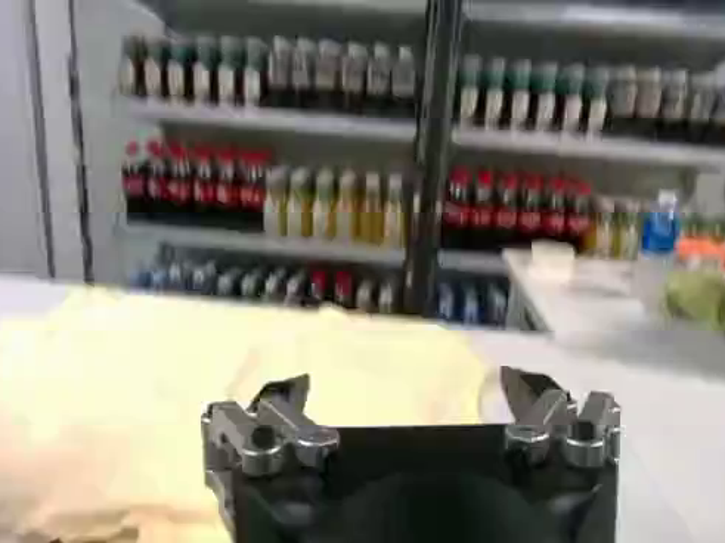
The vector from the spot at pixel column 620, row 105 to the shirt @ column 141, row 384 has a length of 1.38 meters.
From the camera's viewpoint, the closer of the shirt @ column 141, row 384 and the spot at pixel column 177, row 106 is the shirt @ column 141, row 384.
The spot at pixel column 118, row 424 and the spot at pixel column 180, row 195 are 1.14 meters apart.
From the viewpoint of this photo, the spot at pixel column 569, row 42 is 1.28 meters away.
